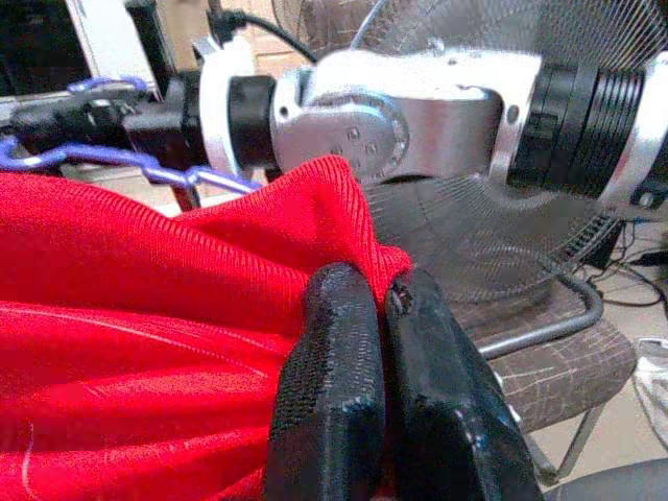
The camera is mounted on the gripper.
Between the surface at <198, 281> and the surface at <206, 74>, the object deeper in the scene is the surface at <206, 74>.
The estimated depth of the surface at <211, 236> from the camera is 99 mm.
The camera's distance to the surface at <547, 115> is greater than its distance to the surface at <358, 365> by 113 mm.
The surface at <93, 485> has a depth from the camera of 100 mm.
